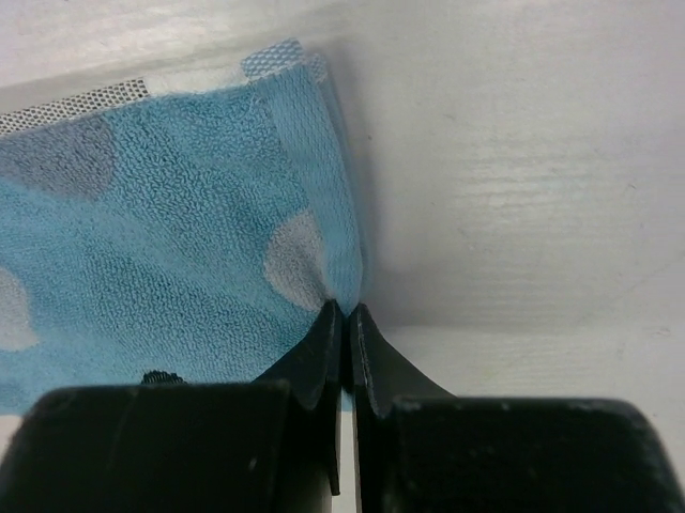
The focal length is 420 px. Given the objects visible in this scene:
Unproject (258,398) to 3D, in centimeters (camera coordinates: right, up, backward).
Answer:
(-0.7, -1.1, -3.4)

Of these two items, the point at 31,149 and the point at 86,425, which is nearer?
the point at 86,425

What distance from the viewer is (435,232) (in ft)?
0.43

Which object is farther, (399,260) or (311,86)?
(399,260)

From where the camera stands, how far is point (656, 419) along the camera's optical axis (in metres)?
0.16

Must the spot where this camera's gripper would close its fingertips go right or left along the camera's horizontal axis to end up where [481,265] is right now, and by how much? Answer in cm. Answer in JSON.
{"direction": "right", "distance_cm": 4.3}

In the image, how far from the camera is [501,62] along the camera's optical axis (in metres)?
0.11

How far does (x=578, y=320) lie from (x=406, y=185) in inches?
2.97

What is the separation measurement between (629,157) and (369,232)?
0.08 metres

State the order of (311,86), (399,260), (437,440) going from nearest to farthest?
(437,440) < (311,86) < (399,260)

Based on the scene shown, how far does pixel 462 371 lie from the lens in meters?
0.16

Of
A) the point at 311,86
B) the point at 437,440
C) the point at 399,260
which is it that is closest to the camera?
the point at 437,440

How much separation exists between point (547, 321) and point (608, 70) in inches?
3.08

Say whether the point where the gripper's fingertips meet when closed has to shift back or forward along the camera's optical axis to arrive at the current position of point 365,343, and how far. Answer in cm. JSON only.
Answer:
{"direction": "back", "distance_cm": 4.6}

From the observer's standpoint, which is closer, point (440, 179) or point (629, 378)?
point (440, 179)

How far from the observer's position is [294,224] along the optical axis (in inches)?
5.26

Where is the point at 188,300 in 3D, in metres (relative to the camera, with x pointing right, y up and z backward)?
(-0.057, -0.013, -0.149)

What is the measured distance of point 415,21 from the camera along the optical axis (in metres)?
0.11

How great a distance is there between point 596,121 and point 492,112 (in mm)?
28

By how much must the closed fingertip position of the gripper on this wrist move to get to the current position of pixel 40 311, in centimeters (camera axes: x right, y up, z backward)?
(-11.6, 0.0, -0.7)

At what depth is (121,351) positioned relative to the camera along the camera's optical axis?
0.523ft

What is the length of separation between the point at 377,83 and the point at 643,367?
13.3 cm

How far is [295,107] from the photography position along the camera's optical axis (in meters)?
0.12

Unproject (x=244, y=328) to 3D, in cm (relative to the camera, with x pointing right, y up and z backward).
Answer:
(-3.8, -2.4, -15.2)

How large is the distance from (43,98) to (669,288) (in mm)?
204

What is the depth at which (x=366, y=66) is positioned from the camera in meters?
0.11

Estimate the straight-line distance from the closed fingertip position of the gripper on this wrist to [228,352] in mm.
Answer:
47
